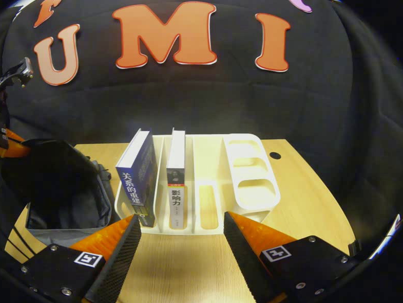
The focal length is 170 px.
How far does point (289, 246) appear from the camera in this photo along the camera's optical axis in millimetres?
73

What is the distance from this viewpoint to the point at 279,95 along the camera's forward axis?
2.099 ft

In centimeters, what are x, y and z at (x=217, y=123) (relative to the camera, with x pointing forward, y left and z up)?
(72.2, -7.5, 13.9)

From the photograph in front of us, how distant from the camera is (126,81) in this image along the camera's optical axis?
0.532 m

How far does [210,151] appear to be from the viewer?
499 mm

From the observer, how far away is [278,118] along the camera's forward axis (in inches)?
28.57

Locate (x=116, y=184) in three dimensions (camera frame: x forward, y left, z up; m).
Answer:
(0.505, 0.289, -0.133)

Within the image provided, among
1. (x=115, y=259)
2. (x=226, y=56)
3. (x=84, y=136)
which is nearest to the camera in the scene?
(x=115, y=259)

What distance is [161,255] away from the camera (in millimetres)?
322

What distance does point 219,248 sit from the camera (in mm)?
351

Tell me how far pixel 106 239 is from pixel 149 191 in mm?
289

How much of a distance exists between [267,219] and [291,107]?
58.0 cm

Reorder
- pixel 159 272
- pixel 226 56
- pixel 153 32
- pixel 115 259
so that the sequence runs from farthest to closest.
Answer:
pixel 226 56, pixel 153 32, pixel 159 272, pixel 115 259

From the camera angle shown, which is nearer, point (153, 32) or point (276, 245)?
point (276, 245)

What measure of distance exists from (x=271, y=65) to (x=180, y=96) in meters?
0.410

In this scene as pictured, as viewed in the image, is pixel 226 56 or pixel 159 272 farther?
pixel 226 56

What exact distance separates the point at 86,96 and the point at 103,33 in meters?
0.315

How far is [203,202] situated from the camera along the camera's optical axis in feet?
1.584

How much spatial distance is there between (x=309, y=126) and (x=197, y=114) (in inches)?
25.05

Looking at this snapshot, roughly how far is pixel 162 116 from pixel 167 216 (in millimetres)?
461

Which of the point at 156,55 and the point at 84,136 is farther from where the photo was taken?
the point at 84,136

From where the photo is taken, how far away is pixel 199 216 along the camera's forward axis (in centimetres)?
43.8

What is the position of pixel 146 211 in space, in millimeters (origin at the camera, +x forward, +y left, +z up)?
(347, 125, -162)
